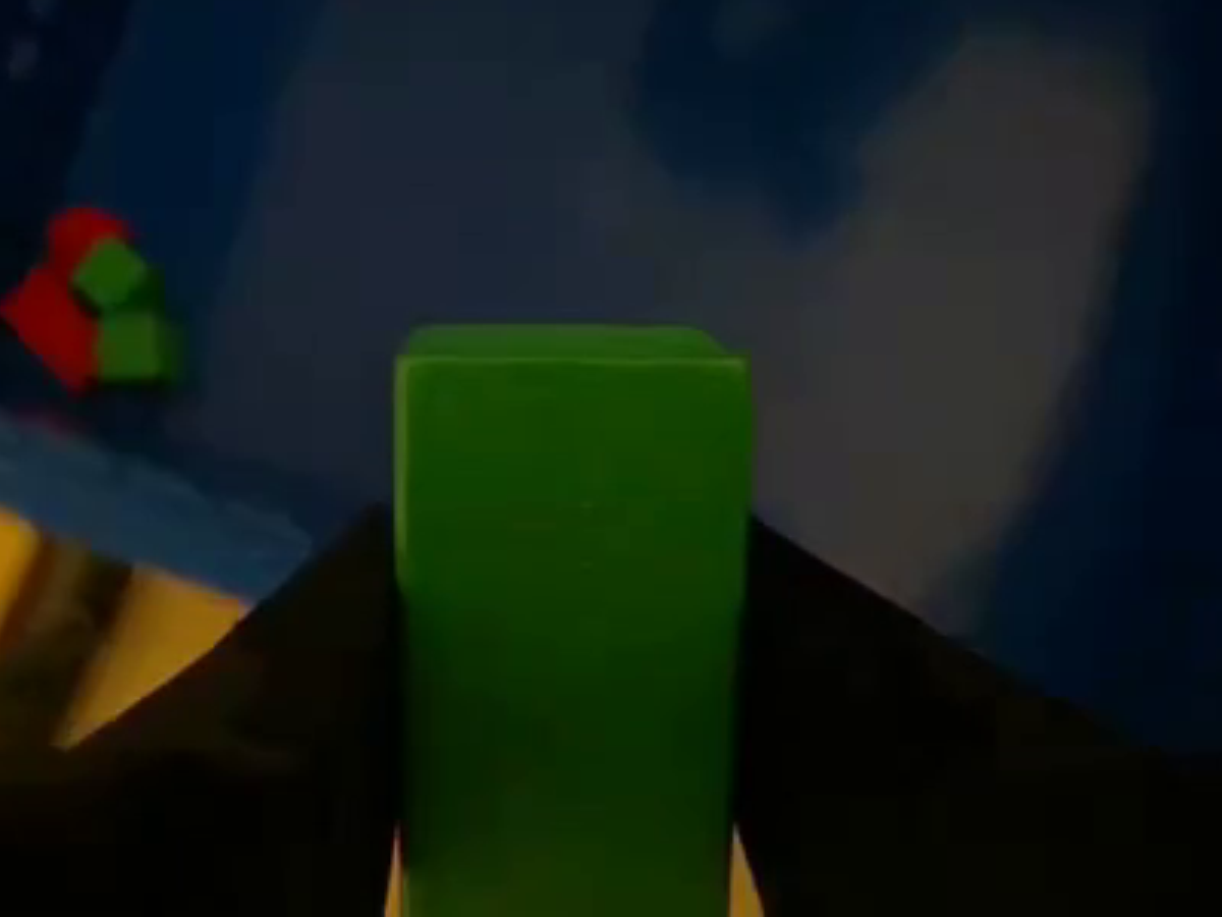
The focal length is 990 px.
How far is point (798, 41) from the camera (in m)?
0.456
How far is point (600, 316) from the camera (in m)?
0.450
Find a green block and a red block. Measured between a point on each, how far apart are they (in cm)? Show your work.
Green block: pixel (114, 279), depth ≈ 46.3 cm
Red block: pixel (41, 310), depth ≈ 47.7 cm
Gap in the image plane ≈ 4.3 cm
Depth gap = 47.7 - 46.3 = 1.4 cm
Straight-line distance = sqrt(gap in the image plane^2 + depth gap^2) = sqrt(4.3^2 + 1.4^2) = 4.5 cm
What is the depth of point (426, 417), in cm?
8.1
